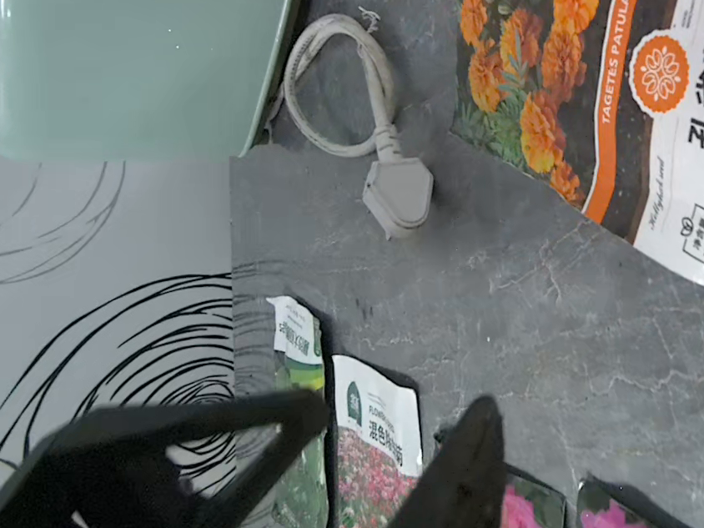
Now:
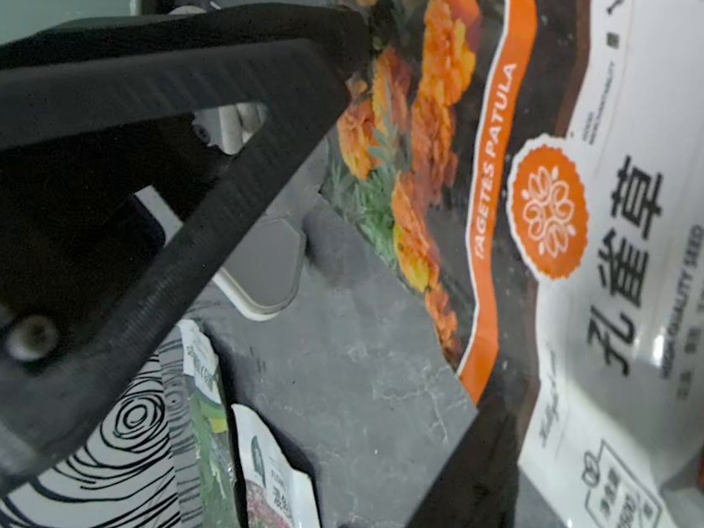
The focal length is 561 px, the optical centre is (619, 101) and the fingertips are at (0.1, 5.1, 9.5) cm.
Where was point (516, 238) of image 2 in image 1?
[637, 98]
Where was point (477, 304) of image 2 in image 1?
[597, 162]
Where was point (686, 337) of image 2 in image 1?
out of view
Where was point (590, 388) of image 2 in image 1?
[688, 173]
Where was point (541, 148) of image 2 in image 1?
[654, 38]
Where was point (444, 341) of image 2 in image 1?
[569, 198]
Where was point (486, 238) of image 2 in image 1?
[612, 107]
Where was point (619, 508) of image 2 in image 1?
out of view
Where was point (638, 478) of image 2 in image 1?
out of view
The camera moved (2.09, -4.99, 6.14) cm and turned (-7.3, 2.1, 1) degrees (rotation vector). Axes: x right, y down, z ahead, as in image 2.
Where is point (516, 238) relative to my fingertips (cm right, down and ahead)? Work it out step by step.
Match in image 1: (637, 98)
Lens distortion: small
With the camera's turn undone = (637, 98) rotated by (7.3, -2.1, -1) degrees = (616, 26)
Parallax in y = 26 - 238 = -212 px
Pixels from centre = 26 - 101 = -75 px
Depth = (focal length * move down - pixels from centre * move ahead) / parallax = (561 * (-4.99) - (-75) * 6.14) / (-212) = (-2799.39 - (-460.5)) / (-212) = -2338.89 / (-212) = 11.0 cm
Right of the camera: about -2.0 cm
Down from the camera: about 2.5 cm
Offset = (right, down, depth) - fingertips = (-2.0, 2.5, 11.0) - (0.1, 5.1, 9.5) = (-2.1, -2.6, 1.5) cm
Between the fingers? no
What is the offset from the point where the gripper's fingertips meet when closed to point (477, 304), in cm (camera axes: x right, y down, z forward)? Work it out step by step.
Match in image 1: (597, 162)
Lens distortion: small
With the camera's turn undone = (597, 162) rotated by (7.3, -2.1, -1) degrees = (577, 91)
Parallax in y = 91 - 304 = -213 px
Pixels from centre = 91 - 101 = -10 px
Depth = (focal length * move down - pixels from centre * move ahead) / parallax = (561 * (-4.99) - (-10) * 6.14) / (-213) = (-2799.39 - (-61.4)) / (-213) = -2737.99 / (-213) = 12.9 cm
Right of the camera: about -3.3 cm
Down from the camera: about 4.4 cm
Offset = (right, down, depth) - fingertips = (-3.3, 4.4, 12.9) - (0.1, 5.1, 9.5) = (-3.4, -0.7, 3.4) cm
Between the fingers? no
